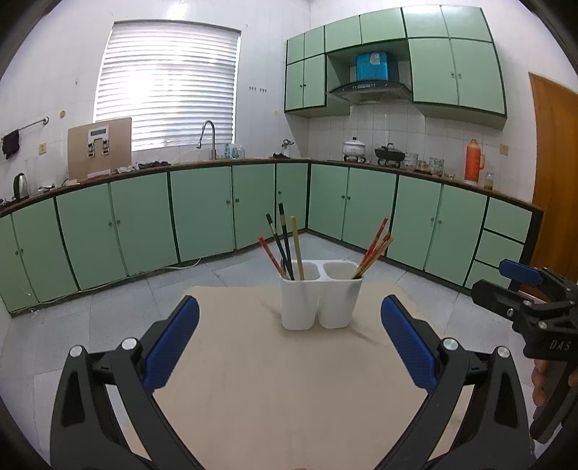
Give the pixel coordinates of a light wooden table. (252, 379)
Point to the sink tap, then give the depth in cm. (213, 149), 186 cm
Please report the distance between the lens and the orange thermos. 113 cm.
